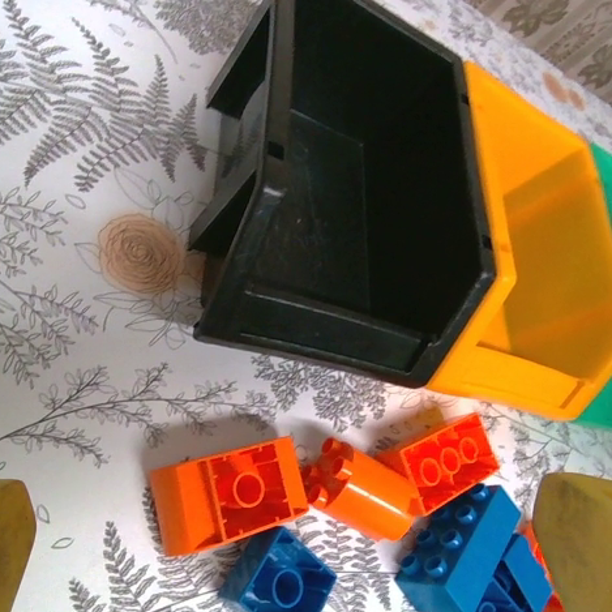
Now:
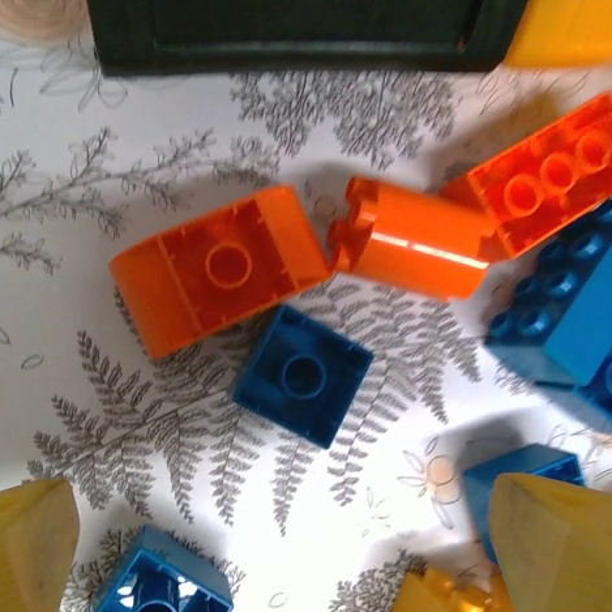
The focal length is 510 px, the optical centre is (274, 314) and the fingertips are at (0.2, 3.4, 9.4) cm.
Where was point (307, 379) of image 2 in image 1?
[287, 590]
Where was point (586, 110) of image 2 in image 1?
[466, 422]
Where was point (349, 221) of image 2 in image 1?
[324, 469]
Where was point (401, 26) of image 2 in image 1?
[374, 354]
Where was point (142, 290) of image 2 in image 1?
[184, 498]
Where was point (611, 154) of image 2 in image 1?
[478, 453]
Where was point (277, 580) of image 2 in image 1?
out of view
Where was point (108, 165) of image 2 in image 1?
[161, 390]
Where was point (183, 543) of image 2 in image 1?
out of view
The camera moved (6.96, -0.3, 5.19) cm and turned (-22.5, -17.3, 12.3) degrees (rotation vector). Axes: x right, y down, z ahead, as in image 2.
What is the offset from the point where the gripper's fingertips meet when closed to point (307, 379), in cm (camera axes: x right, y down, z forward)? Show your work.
Match in image 1: (287, 590)
Lens distortion: small
Without the rotation = (287, 590) rotated by (22.5, 17.3, -12.3) degrees = (473, 352)
Disparity in x = 473 - 307 = 166 px
Pixels from centre = 473 - 274 = 199 px
Depth = (focal length · move right - pixels from centre · move ahead) / disparity = (510 · 6.96 - 199 · 5.19) / 166 = (3549.6 - 1032.81) / 166 = 2516.79 / 166 = 15.2 cm
Right of the camera = (x - centre x) · depth / focal length = (307 - 274) · 15.2 / 510 = 1.0 cm
Down from the camera = (y - centre y) · depth / focal length = (379 - 314) · 15.2 / 510 = 1.9 cm
From the fingertips = (right, down, depth) - fingertips = (1.0, 1.9, 15.2) - (0.2, 3.4, 9.4) = (0.8, -1.5, 5.8) cm
Between the fingers? no
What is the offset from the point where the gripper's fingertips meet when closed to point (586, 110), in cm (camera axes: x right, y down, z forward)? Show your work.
Match in image 1: (466, 422)
Lens distortion: small
Without the rotation = (466, 422) rotated by (22.5, 17.3, -12.3) degrees = (676, 148)
Disparity in x = 676 - 586 = 90 px
Pixels from centre = 676 - 274 = 402 px
Depth = (focal length · move right - pixels from centre · move ahead) / disparity = (510 · 6.96 - 402 · 5.19) / 90 = (3549.6 - 2086.38) / 90 = 1463.22 / 90 = 16.3 cm
Right of the camera ≈ 10.2 cm
Down from the camera ≈ -6.6 cm
From the fingertips = (right, down, depth) - fingertips = (10.2, -6.6, 16.3) - (0.2, 3.4, 9.4) = (10.0, -10.0, 6.9) cm
Between the fingers? no
